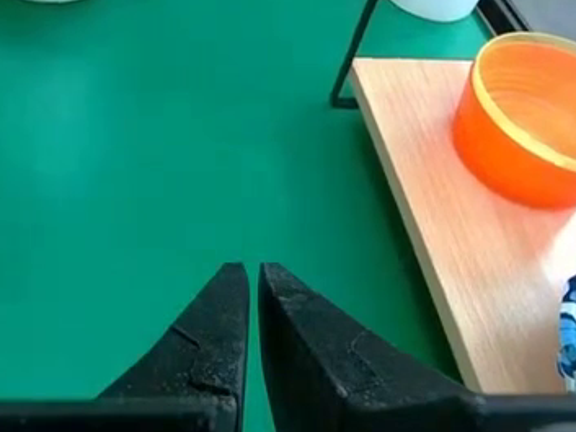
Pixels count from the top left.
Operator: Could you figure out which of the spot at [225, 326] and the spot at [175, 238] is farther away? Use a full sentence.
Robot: Comparing the spot at [175, 238] and the spot at [225, 326], the more distant object is the spot at [175, 238].
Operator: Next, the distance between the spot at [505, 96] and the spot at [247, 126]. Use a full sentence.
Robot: The direct distance between the spot at [505, 96] and the spot at [247, 126] works out to 180 millimeters.
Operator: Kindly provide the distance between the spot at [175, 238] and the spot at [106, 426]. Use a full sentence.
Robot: The vector from the spot at [175, 238] to the spot at [106, 426] has a length of 302 millimeters.
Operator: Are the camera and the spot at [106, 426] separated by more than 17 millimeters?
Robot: Yep.
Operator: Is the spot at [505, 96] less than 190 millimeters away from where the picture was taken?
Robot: Nope.
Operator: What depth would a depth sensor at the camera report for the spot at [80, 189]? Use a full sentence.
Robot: The scene depth at the spot at [80, 189] is 333 millimeters.
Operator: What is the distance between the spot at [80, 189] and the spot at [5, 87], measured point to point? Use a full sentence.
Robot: The segment joining the spot at [80, 189] and the spot at [5, 87] has a length of 113 millimeters.
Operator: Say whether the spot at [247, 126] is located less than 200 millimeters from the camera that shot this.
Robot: Nope.
